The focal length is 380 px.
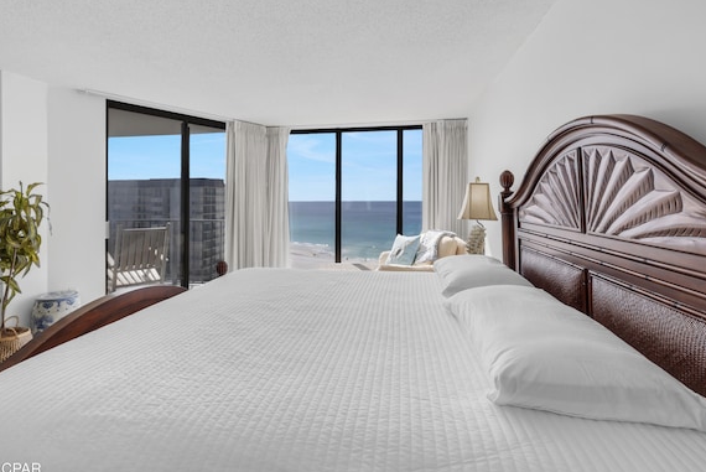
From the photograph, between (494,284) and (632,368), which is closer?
(632,368)

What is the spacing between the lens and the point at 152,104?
4.35m

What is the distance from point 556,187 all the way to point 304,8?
1.73 m

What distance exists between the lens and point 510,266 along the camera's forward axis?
2625 mm

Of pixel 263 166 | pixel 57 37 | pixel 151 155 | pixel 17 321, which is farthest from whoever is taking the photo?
pixel 263 166

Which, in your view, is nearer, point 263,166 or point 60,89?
point 60,89

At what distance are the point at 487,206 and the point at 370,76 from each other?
1559 millimetres

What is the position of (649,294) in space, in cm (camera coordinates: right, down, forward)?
(89, 17, 116)

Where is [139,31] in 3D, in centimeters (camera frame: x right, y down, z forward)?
(-143, -136, 250)

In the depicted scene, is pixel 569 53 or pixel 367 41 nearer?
pixel 569 53

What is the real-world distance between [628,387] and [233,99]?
4.25 m

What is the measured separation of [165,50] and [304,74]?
111 cm

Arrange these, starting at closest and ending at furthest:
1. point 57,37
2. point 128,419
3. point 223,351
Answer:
point 128,419
point 223,351
point 57,37

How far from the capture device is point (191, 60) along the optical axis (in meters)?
3.00

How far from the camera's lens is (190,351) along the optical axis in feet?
3.98

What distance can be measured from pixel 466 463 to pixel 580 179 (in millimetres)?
1366

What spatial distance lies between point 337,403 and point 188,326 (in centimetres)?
83

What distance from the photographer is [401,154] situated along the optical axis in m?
5.41

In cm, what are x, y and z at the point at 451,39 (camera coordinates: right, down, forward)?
(68, -137, 264)

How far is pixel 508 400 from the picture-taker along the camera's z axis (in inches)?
34.4

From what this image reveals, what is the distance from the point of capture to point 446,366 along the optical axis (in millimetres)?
1128

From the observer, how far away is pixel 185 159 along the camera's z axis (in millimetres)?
4870

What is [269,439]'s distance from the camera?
2.48 feet
